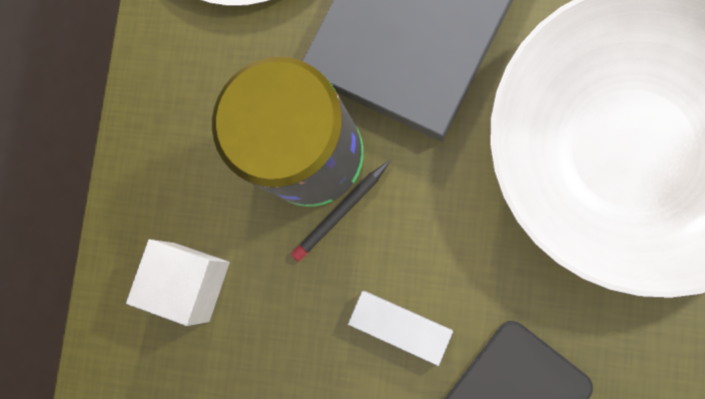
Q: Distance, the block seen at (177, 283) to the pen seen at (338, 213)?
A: 11.5 cm
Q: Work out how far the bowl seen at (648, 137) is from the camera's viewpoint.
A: 45.3 cm
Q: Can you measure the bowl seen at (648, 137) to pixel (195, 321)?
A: 32.3 cm
